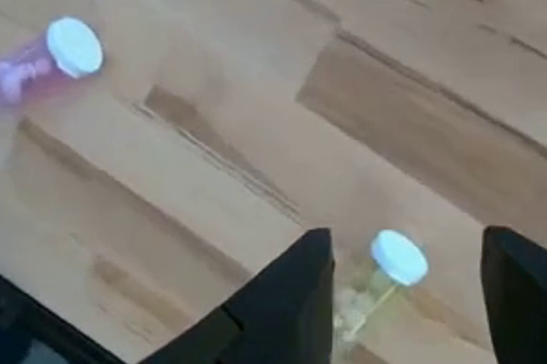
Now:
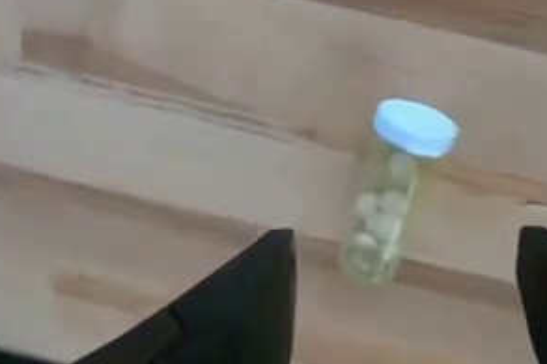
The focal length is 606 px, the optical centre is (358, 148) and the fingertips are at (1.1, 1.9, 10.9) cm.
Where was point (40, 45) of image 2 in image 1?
[160, 99]
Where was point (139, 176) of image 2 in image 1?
[189, 211]
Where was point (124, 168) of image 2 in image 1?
[181, 202]
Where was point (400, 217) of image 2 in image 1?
[366, 314]
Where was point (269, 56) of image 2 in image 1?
[316, 168]
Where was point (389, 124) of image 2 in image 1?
[381, 247]
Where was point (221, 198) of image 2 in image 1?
[241, 249]
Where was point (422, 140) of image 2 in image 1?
[400, 269]
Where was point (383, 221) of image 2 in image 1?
[353, 312]
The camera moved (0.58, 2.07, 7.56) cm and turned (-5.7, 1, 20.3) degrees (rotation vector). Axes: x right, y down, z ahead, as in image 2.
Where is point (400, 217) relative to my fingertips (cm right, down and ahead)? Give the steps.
Match in image 1: (366, 314)
Lens distortion: small
Without the rotation = (366, 314) rotated by (5.7, -1, -20.3) degrees = (401, 241)
Shift in y = 241 - 217 = 24 px
Pixels from centre = 241 - 148 = 93 px
Depth = (focal length * move down - pixels from centre * move ahead) / shift = (606 * 2.07 - 93 * 7.56) / 24 = (1254.42 - 703.08) / 24 = 551.34 / 24 = 23.0 cm
Right of the camera = (x - centre x) * depth / focal length = (400 - 358) * 23.0 / 606 = 1.6 cm
Down from the camera = (y - centre y) * depth / focal length = (217 - 148) * 23.0 / 606 = 2.6 cm
From the fingertips = (right, down, depth) - fingertips = (1.6, 2.6, 23.0) - (1.1, 1.9, 10.9) = (0.5, 0.7, 12.1) cm
Between the fingers? no
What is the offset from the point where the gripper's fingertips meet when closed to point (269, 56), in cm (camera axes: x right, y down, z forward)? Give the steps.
Match in image 1: (316, 168)
Lens distortion: small
Without the rotation = (316, 168) rotated by (5.7, -1, -20.3) degrees = (305, 124)
Shift in y = 124 - 56 = 68 px
Pixels from centre = 124 - 148 = -24 px
Depth = (focal length * move down - pixels from centre * move ahead) / shift = (606 * 2.07 - (-24) * 7.56) / 68 = (1254.42 - (-181.44)) / 68 = 1435.86 / 68 = 21.1 cm
Right of the camera = (x - centre x) * depth / focal length = (269 - 358) * 21.1 / 606 = -3.1 cm
Down from the camera = (y - centre y) * depth / focal length = (56 - 148) * 21.1 / 606 = -3.2 cm
From the fingertips = (right, down, depth) - fingertips = (-3.1, -3.2, 21.1) - (1.1, 1.9, 10.9) = (-4.2, -5.1, 10.2) cm
Between the fingers? no
